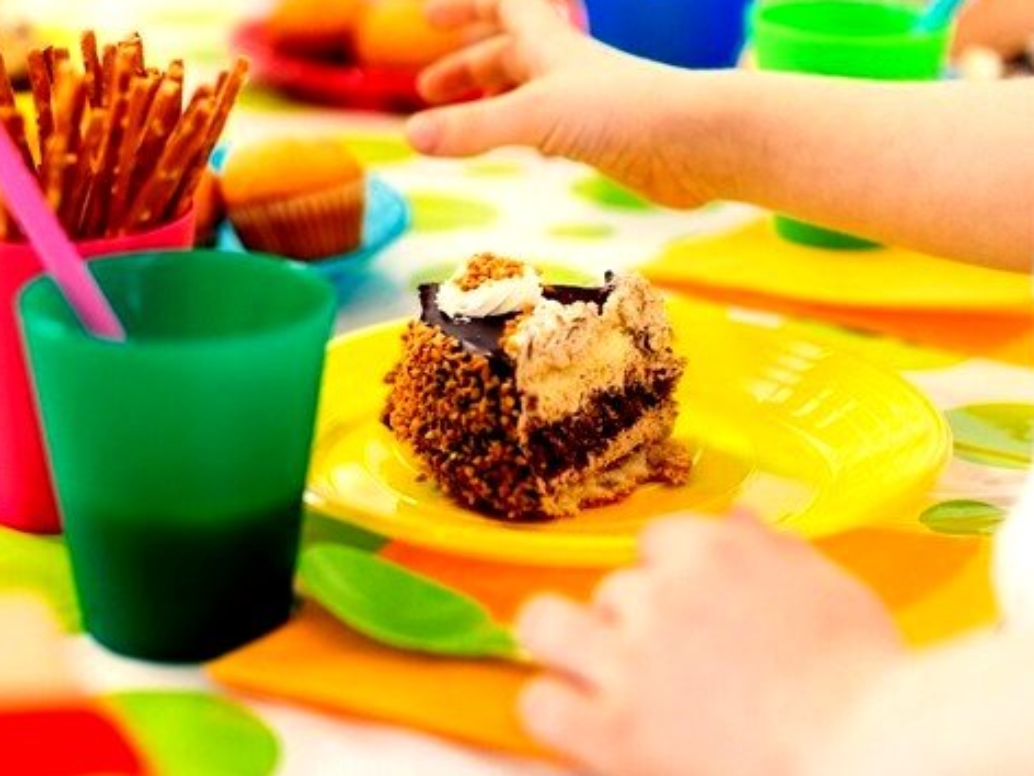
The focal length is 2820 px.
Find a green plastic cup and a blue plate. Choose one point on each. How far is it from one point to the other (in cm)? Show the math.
Green plastic cup: at (182, 446), depth ≈ 71.3 cm
Blue plate: at (336, 268), depth ≈ 101.4 cm
Difference across the image ≈ 5.5 cm
Depth difference = 101.4 - 71.3 = 30.1 cm
Total distance = √(difference across the image² + depth difference²) = √(5.5² + 30.1²) = 30.6 cm
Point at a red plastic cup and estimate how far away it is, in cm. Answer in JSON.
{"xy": [5, 360], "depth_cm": 80.2}
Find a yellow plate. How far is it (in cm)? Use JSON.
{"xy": [730, 421], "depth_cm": 90.5}
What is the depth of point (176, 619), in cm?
73.4
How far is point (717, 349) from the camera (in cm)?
94.2
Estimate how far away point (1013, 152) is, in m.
0.902
